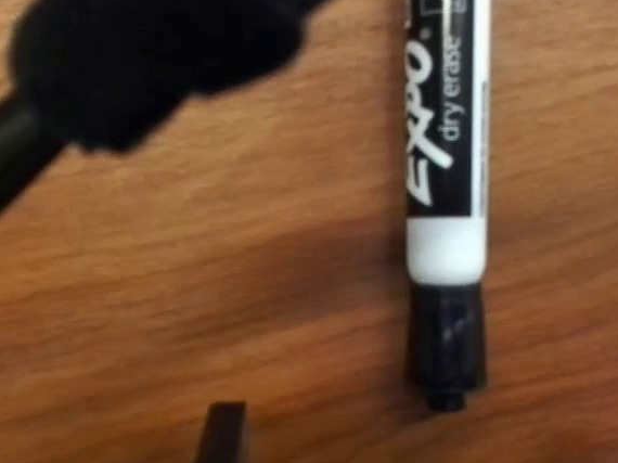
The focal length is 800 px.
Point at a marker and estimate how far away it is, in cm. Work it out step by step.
Location: (451, 358)
Edges: (406, 177), (487, 178)
Size in the image = √((487 - 406)² + (178 - 177)²) = 81 px
True size ≈ 1.7 cm
Distance = focal length · true size / size in the image = 800 · 1.7 / 81 = 16.8 cm
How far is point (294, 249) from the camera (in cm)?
18.0
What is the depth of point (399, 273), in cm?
18.1
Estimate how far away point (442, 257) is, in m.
0.165
